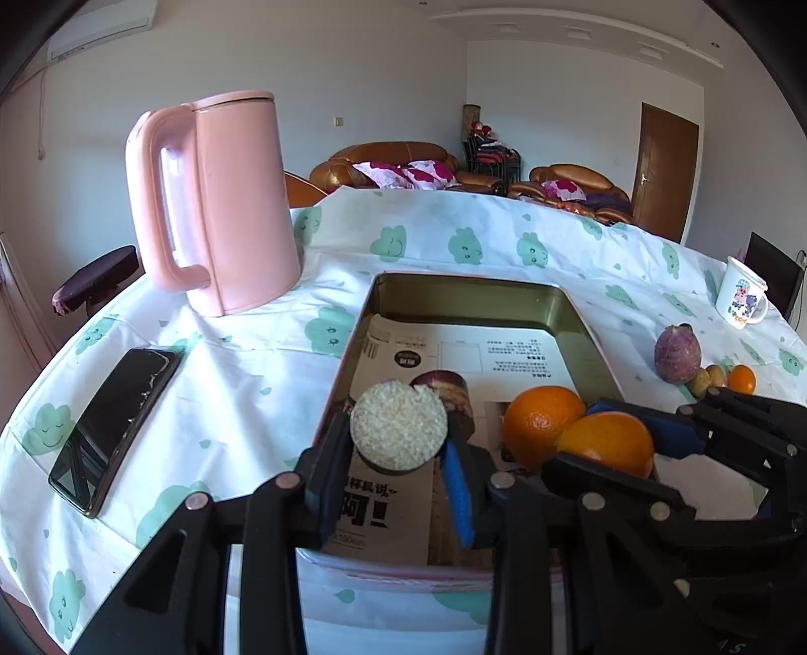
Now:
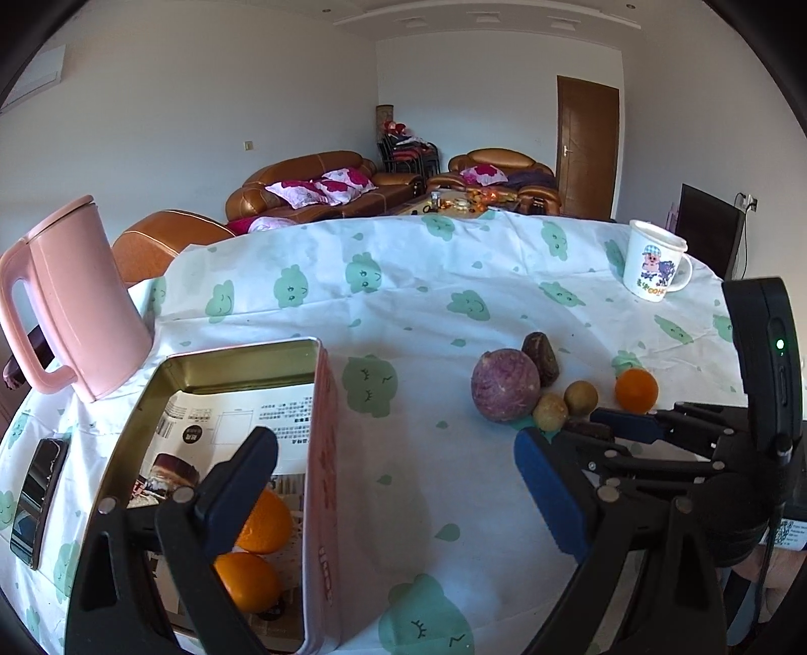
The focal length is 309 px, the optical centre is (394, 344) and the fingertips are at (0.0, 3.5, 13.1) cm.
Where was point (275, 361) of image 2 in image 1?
[498, 301]
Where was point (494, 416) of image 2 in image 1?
[676, 375]
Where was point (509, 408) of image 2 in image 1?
[688, 368]
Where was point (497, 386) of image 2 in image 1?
[684, 349]
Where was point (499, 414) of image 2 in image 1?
[681, 372]
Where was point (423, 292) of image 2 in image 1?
[583, 279]
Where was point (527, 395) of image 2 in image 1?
[699, 361]
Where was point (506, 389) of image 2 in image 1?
[689, 352]
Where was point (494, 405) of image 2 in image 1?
[679, 365]
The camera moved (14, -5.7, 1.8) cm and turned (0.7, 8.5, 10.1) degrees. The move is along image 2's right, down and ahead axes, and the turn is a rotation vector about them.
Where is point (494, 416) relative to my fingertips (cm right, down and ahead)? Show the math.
Match in image 1: (676, 375)
Lens distortion: too large to triangulate
Depth ≈ 18.7 cm
Right of the camera ≈ 6.4 cm
Down from the camera ≈ 4.6 cm
From the fingertips = (right, down, depth) - fingertips = (6.4, 4.6, 18.7) - (0.0, 3.5, 13.1) = (6.4, 1.1, 5.6) cm
Between the fingers? no
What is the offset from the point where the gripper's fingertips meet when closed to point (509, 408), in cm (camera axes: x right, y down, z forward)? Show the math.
Match in image 1: (688, 368)
Lens distortion: too large to triangulate
Depth ≈ 17.8 cm
Right of the camera ≈ 7.0 cm
Down from the camera ≈ 3.9 cm
From the fingertips = (right, down, depth) - fingertips = (7.0, 3.9, 17.8) - (0.0, 3.5, 13.1) = (7.0, 0.4, 4.7) cm
Between the fingers? no
